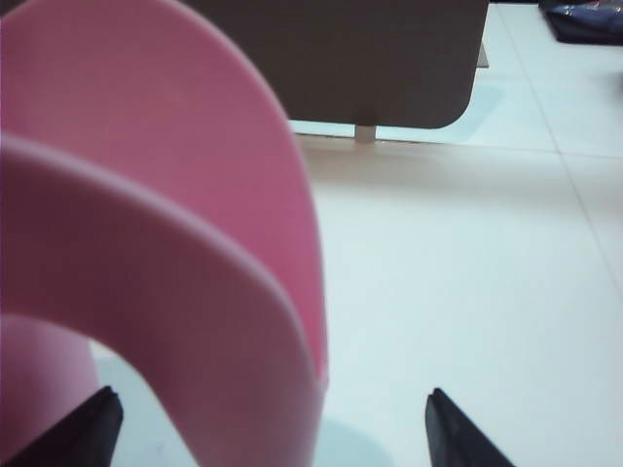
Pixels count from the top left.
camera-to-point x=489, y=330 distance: 11.2in
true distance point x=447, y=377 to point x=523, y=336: 2.4in
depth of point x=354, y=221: 15.0in
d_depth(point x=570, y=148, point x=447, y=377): 8.5in
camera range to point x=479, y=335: 11.1in
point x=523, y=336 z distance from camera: 11.1in
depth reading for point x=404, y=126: 18.7in
